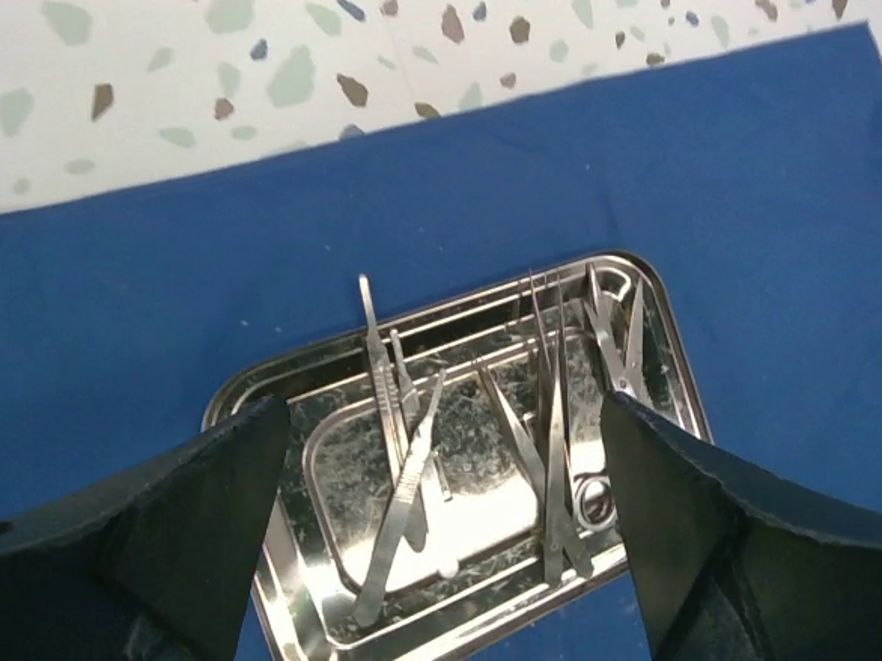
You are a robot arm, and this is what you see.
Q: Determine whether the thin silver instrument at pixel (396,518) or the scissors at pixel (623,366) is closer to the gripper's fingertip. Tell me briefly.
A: Go with the thin silver instrument.
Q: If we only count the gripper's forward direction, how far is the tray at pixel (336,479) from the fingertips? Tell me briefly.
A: The tray: 4.2 cm.
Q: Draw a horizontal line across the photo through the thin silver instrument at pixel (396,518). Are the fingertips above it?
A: Yes.
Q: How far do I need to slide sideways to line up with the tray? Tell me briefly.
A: That's 5.8 cm to the left.
